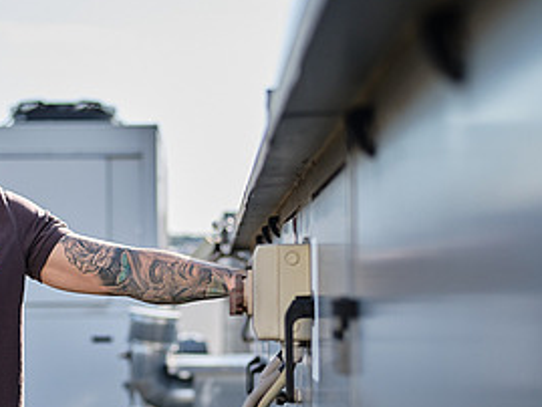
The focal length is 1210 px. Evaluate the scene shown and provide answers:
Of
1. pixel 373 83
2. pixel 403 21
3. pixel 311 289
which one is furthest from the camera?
pixel 311 289

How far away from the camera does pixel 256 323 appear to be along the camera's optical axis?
266 cm

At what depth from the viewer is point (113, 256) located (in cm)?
340

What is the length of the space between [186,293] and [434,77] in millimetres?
2166

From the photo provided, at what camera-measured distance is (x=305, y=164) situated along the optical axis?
2.45m

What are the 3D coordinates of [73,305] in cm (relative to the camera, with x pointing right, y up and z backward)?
(-166, -85, -1008)

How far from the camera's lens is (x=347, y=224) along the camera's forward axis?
1838 mm

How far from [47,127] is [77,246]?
7.13 metres

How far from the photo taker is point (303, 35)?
4.66ft

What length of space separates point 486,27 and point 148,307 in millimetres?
9726

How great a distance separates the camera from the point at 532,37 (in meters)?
0.92

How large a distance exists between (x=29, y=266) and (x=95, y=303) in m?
6.72

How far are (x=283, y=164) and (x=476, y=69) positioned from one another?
4.56ft

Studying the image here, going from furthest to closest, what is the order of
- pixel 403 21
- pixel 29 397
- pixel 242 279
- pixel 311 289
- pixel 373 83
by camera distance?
pixel 29 397
pixel 242 279
pixel 311 289
pixel 373 83
pixel 403 21

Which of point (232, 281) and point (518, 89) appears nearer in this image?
point (518, 89)

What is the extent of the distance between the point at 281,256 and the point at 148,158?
774 centimetres

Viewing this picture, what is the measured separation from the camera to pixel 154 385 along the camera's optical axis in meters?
9.87

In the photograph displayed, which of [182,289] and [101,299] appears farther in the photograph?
[101,299]

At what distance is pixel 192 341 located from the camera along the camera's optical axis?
14.2m

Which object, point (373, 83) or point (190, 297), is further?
point (190, 297)

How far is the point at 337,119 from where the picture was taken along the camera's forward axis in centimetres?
186

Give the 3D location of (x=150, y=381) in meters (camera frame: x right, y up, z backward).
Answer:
(-0.99, -1.46, -9.85)

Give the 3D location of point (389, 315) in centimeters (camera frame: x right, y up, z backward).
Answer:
(14, -14, -147)
